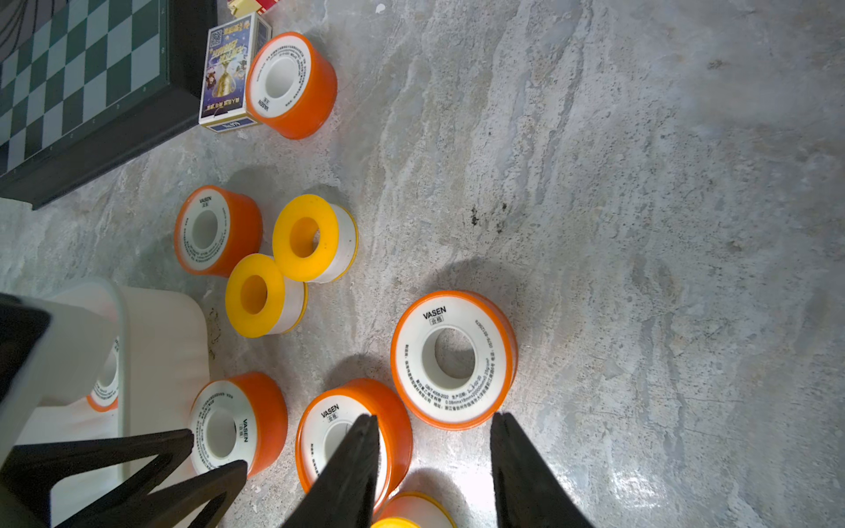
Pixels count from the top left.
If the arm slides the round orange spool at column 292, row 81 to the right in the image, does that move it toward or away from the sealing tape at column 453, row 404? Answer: toward
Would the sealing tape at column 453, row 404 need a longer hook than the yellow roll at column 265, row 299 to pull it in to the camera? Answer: no
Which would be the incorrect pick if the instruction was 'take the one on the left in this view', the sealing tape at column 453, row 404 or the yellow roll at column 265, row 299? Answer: the sealing tape
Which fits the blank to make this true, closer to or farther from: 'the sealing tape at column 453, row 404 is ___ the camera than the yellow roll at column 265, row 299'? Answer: closer to
